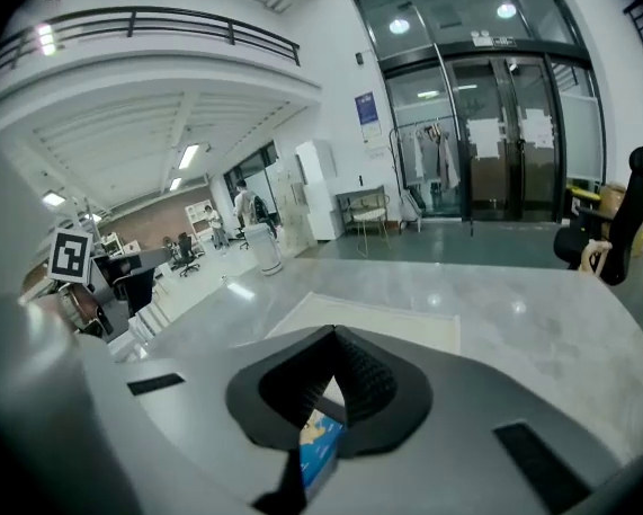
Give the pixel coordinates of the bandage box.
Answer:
(319, 454)

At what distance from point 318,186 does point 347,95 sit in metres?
1.499

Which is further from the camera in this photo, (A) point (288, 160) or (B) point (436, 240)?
(A) point (288, 160)

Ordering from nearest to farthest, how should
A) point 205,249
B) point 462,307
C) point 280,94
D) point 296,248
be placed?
point 462,307, point 280,94, point 296,248, point 205,249

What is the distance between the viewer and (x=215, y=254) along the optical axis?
4891 mm

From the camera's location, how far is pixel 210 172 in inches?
194.27

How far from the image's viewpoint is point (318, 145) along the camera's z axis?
230.6 cm

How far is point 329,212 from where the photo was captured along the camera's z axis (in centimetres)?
260.6

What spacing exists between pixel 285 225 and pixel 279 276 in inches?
119.66

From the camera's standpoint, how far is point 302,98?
6.341ft

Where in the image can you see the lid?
(414, 323)

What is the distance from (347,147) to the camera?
2330 millimetres

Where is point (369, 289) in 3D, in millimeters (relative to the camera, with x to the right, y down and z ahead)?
(114, 76, 394)

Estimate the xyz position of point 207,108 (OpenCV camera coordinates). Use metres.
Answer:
(-1.717, -2.112, 1.735)

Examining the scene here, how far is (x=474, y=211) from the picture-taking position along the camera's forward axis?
6.287 feet

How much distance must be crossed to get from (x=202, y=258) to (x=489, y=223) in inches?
272.76

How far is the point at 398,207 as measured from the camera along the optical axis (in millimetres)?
2356

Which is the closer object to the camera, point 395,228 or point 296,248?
point 395,228

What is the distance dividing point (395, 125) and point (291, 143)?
193.7 centimetres
